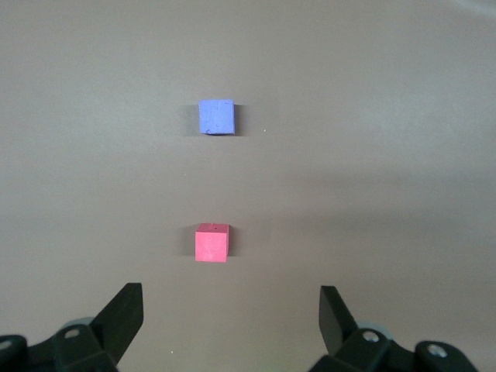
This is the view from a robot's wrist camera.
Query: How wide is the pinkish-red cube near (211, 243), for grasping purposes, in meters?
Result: Best guess: 0.064 m.
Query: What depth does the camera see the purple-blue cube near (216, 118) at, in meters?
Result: 0.539 m or so.
